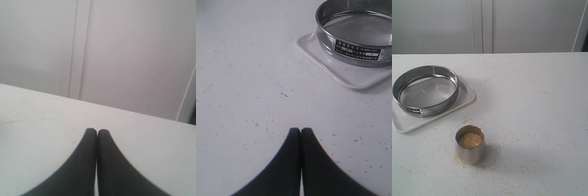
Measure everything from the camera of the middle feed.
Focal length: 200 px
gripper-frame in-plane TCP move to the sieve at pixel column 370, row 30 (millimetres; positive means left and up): [-154, +37]
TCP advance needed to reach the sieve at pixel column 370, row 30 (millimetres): 345
